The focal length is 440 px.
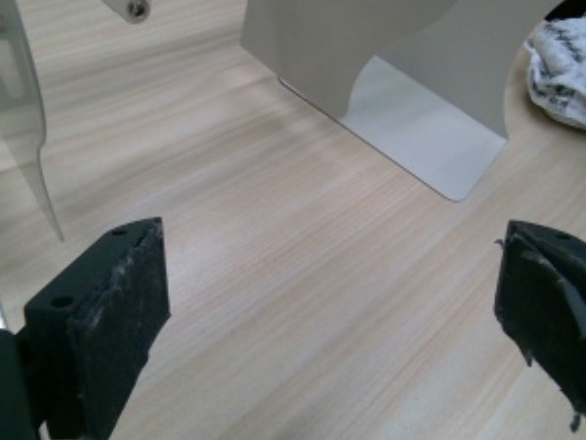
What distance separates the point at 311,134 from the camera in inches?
9.93

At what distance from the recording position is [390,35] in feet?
0.631

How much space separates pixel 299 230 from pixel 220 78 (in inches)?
4.58

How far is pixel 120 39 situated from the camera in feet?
0.875

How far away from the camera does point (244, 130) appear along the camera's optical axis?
0.791 feet

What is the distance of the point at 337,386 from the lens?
16.7 centimetres

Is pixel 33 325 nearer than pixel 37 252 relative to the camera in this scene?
Yes

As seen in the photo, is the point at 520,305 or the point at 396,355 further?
the point at 396,355

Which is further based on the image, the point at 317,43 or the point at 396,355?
the point at 317,43

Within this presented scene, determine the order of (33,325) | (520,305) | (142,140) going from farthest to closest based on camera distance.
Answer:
1. (142,140)
2. (520,305)
3. (33,325)

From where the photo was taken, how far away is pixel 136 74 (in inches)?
9.87

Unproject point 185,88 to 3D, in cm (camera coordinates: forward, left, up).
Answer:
(25.2, 6.1, 7.5)

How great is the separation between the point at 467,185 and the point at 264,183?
0.120 m

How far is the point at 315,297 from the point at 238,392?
5.1 centimetres

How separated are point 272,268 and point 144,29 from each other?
0.187 metres

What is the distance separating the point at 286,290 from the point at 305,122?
11.2 cm

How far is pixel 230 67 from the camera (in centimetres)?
27.3

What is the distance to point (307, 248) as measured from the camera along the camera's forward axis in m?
0.203

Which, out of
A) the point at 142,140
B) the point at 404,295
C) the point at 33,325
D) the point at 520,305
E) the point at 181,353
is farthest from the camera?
the point at 142,140

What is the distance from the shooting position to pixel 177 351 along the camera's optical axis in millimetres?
161

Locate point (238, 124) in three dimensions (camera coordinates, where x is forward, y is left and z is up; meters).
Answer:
(0.243, 0.030, 0.052)

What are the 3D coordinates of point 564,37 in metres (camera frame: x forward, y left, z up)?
(0.340, -0.211, 0.142)

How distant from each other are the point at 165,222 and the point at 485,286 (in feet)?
0.505
